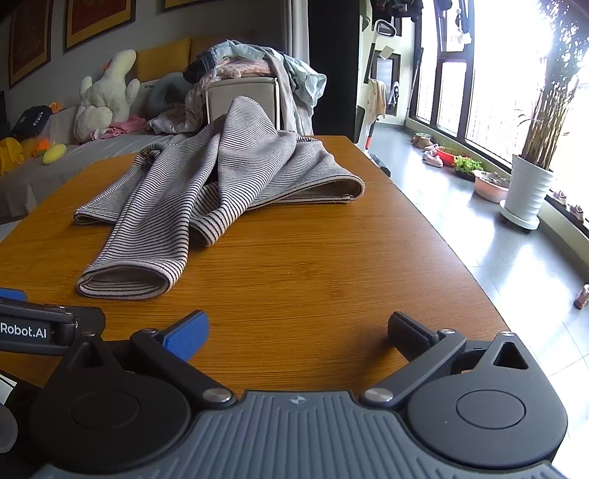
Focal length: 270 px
What's the range from the camera to the beige basket at 222,96? No need to be exact. Answer: 79 centimetres
How far is the potted plant at 530,192 away from pixel 100,94? No need to be exact. Answer: 257 centimetres
Of pixel 367,375 and the potted plant at 530,192, which one is farther from the camera? Answer: the potted plant at 530,192
Is pixel 445,335 farther from the camera than pixel 488,121, or is it the other way around? Answer: pixel 488,121
Can you tell me which is farther away, pixel 338,356 or pixel 296,154? Answer: pixel 296,154
Estimate depth: pixel 253,321. No need to be exact. Answer: 16 centimetres
Please give distance of pixel 445,335 from the beige basket at 222,96. No need to be exact. Answer: 93 centimetres
how far away is pixel 100,94 from the camera in this shot
No need to be exact. Answer: 110 centimetres
